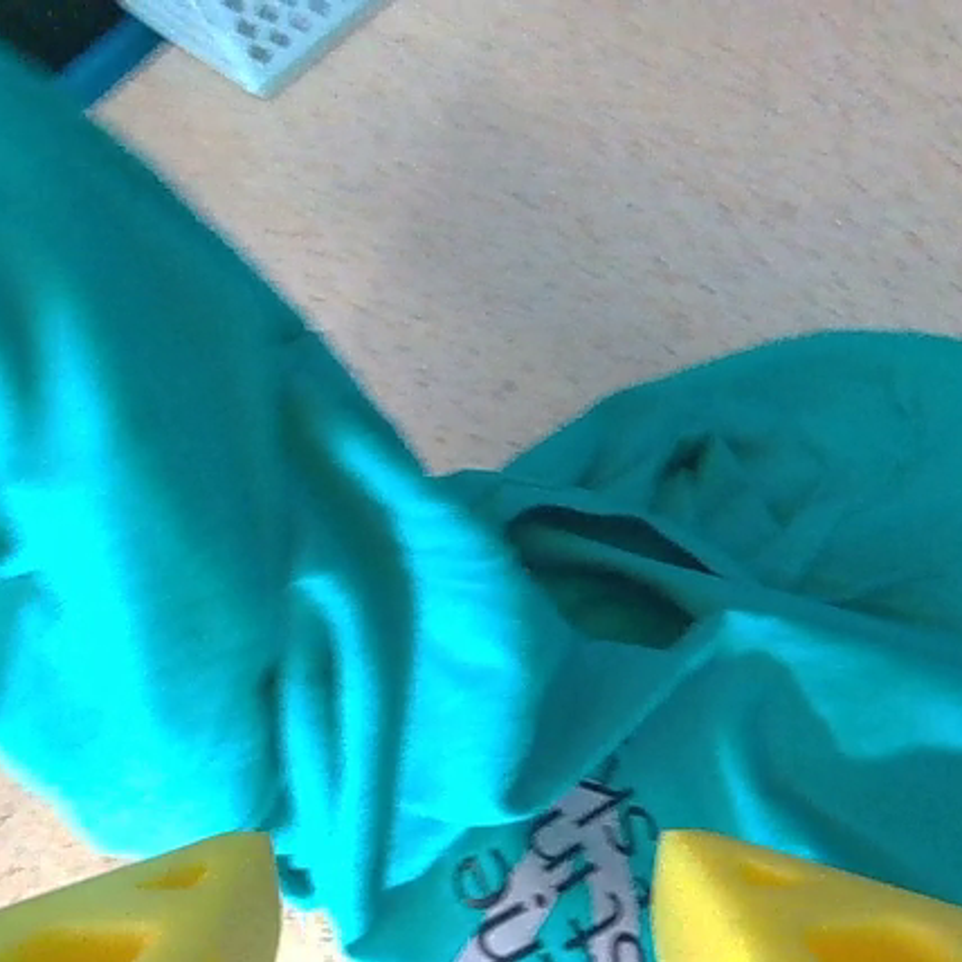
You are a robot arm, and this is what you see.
[request] tool tip to the teal cloth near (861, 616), distance please
[reply] 18.5 centimeters
